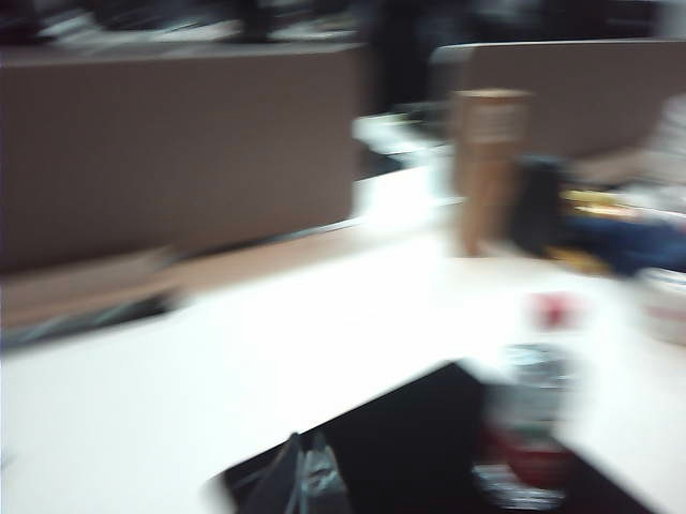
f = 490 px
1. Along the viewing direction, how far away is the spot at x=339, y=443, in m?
0.524 meters
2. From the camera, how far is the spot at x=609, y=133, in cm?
130.0 centimeters
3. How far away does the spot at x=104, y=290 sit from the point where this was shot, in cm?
72.1 centimeters
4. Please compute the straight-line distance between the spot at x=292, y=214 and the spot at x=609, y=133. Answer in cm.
93.0 centimeters
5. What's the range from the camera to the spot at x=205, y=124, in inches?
28.5 inches
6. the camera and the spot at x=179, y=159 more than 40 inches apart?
no
